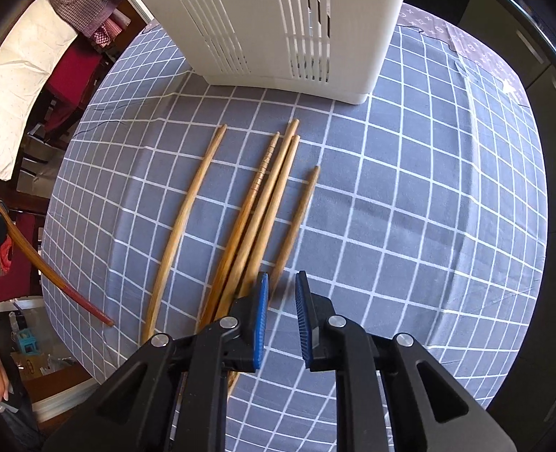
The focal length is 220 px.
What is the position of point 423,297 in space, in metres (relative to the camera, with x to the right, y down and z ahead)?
(0.096, 0.047, 0.119)

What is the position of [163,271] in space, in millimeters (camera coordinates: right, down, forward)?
(-83, 33, 144)

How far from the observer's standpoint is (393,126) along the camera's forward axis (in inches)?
5.20

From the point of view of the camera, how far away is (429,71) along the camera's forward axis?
130mm

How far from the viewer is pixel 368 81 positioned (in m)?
0.11

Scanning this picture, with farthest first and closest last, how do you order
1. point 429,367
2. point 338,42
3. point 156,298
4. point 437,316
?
point 156,298 > point 437,316 > point 338,42 > point 429,367

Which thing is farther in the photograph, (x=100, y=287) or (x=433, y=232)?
(x=100, y=287)

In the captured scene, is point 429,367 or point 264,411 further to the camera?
point 264,411

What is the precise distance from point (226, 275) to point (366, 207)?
0.10m

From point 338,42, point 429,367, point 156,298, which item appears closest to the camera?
point 429,367

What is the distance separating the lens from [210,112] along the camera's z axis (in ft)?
0.51

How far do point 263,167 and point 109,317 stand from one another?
194 mm

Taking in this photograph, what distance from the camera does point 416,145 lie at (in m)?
0.13

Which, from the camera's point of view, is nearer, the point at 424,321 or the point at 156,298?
the point at 424,321

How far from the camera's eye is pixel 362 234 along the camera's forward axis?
0.13 meters

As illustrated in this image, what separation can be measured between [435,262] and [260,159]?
13.7 centimetres

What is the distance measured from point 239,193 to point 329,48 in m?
0.11

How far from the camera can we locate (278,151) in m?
0.14

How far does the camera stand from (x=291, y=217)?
137 millimetres

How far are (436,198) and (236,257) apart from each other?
14.0 centimetres

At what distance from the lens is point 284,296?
5.23 inches

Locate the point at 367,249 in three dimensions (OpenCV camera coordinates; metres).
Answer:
(0.055, 0.014, 0.128)

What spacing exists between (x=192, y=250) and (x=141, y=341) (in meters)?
0.10
